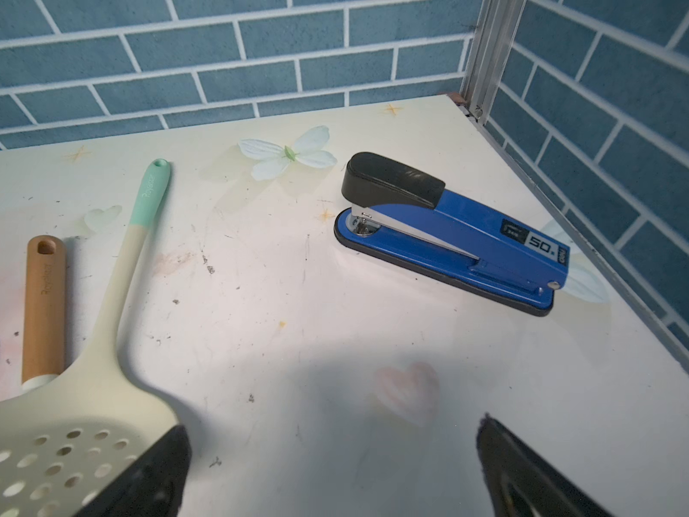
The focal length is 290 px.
1. How far is point (x=565, y=424) from me, looking through this camera? Give it in inches.
6.1 inches
2. Could you tell me how far apart point (x=266, y=424) and point (x=97, y=381) really are? Give it in inches.
4.2 inches
3. Where along the depth axis is point (x=97, y=381), counting from the camera? Give it in inches.
6.4 inches
4. Guess how far point (x=351, y=261) is from the lens. Give it in inches.
8.8 inches
